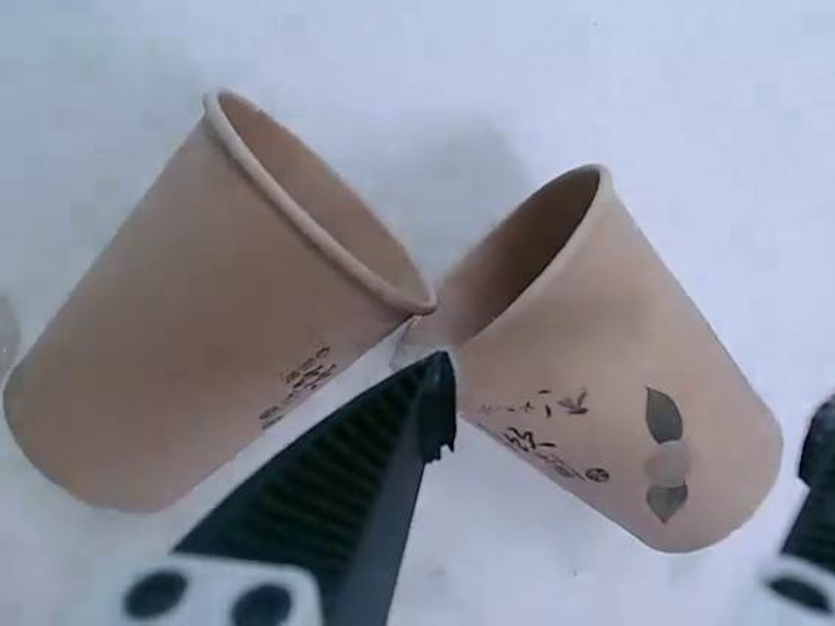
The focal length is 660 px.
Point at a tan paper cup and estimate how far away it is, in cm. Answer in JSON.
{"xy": [251, 276], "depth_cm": 13.7}
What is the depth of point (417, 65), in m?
0.203
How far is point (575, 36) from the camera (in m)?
0.207
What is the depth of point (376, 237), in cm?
19.5
